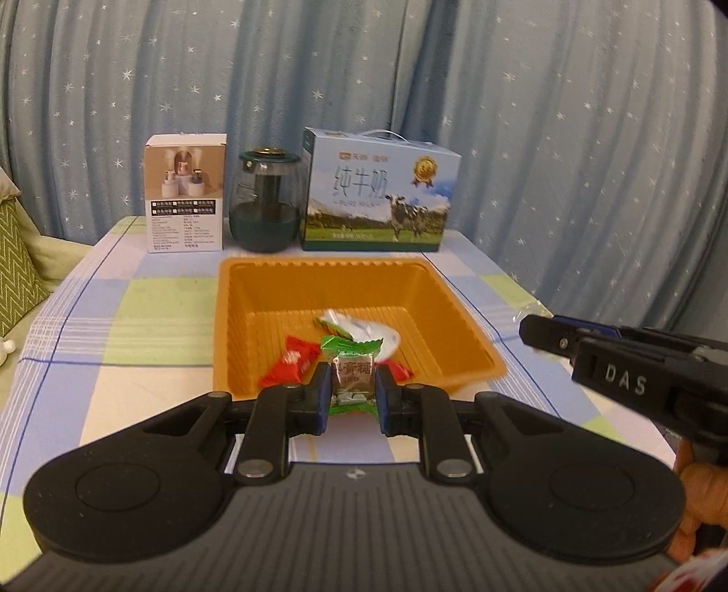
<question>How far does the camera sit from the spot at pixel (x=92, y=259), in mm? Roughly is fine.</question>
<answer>447</answer>
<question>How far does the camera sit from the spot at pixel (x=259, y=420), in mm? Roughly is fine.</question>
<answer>79</answer>
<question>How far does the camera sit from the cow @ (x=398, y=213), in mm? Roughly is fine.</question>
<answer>606</answer>
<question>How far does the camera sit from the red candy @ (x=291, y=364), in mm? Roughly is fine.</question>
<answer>324</answer>
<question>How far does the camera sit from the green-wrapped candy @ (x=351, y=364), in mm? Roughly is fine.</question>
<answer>145</answer>
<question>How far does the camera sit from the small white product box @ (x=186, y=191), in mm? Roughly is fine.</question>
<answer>472</answer>
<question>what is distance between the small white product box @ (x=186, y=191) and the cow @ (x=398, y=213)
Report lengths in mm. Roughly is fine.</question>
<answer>369</answer>
